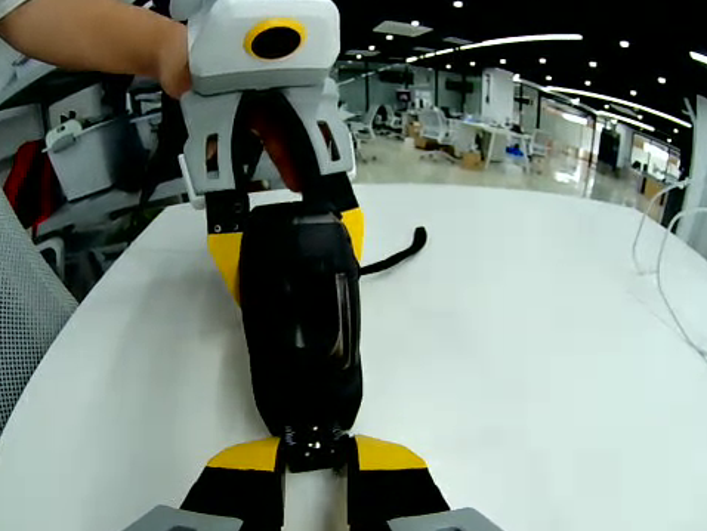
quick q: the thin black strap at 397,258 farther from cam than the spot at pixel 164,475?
Yes.

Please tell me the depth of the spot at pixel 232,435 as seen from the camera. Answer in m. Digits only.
0.12

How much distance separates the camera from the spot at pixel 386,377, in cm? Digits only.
16

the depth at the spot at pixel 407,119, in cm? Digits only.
476

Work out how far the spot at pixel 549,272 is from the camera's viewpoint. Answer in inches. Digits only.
10

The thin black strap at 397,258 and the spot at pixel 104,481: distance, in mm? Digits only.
246

